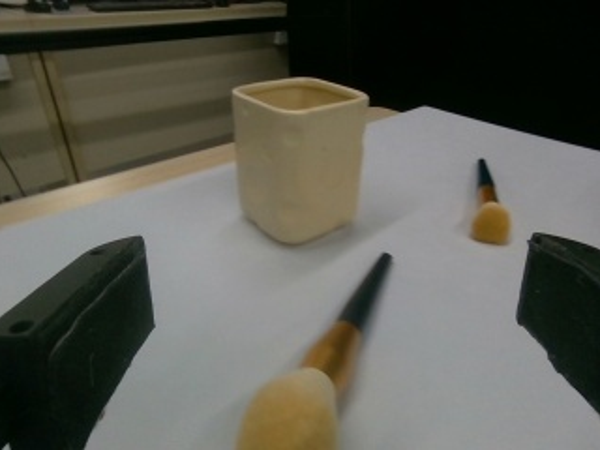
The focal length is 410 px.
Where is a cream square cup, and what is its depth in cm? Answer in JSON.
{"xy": [299, 115], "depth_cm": 25.9}
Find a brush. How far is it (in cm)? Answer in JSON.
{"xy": [289, 422], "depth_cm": 15.6}
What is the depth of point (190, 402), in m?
0.21
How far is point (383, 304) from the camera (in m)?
0.27
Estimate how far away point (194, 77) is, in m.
1.55
